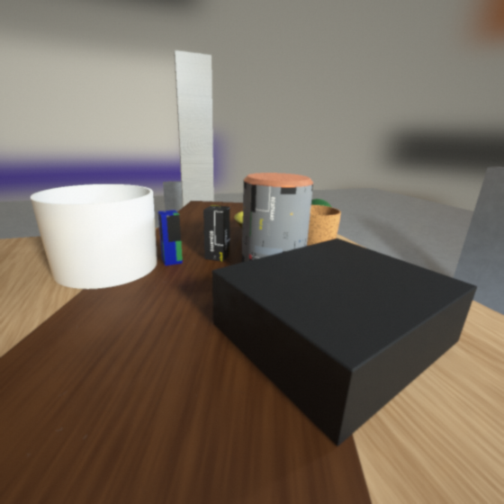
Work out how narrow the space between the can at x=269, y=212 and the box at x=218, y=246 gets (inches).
1.1 inches
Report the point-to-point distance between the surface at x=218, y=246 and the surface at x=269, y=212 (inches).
3.9 inches
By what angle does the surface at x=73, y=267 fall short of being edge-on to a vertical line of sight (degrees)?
2 deg
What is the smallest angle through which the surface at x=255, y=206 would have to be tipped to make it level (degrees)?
90 deg
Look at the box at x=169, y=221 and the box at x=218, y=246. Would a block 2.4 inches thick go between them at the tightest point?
No
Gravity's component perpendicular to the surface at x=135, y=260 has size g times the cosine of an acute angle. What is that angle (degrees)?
88 deg
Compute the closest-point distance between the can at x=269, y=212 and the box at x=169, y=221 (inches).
2.9 inches
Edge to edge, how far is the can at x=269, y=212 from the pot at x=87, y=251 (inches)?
4.0 inches
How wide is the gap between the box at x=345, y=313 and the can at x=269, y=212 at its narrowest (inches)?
0.8 inches
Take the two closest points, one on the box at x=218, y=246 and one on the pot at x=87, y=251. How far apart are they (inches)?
2.2 inches
